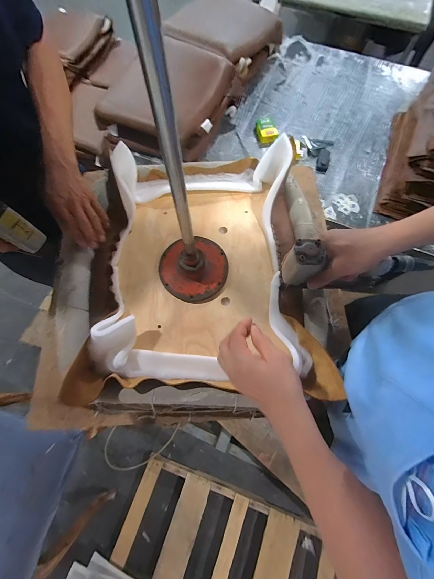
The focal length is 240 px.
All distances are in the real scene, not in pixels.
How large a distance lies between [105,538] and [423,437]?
1671mm

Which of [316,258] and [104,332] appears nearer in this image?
[316,258]

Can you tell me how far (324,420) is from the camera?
0.48 metres

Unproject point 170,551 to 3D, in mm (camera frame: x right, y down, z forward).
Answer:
(-218, 1229, 1140)

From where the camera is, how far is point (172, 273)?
0.51m

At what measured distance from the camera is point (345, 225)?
0.97 metres

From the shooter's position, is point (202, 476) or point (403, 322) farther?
point (202, 476)

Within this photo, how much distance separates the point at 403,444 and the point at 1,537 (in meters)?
1.06

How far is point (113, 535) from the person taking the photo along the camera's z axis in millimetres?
1221

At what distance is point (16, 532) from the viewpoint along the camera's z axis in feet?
2.30

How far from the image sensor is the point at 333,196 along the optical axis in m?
1.01

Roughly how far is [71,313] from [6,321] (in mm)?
1608

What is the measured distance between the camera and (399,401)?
229 mm

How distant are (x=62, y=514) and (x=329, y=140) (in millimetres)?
2247

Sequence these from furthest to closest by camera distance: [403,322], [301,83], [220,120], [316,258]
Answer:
[301,83] → [220,120] → [316,258] → [403,322]

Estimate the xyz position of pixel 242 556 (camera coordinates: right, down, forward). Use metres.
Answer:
(0.128, 1.312, 1.198)

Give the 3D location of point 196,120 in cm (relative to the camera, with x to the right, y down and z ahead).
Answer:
(-7.7, -63.8, 92.0)

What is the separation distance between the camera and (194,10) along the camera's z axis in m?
1.20

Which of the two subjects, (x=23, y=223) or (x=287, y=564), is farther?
(x=287, y=564)

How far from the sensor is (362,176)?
1.05m

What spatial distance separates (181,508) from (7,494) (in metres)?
0.81

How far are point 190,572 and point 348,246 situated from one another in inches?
62.91

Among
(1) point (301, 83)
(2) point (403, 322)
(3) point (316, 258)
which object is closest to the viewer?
(2) point (403, 322)
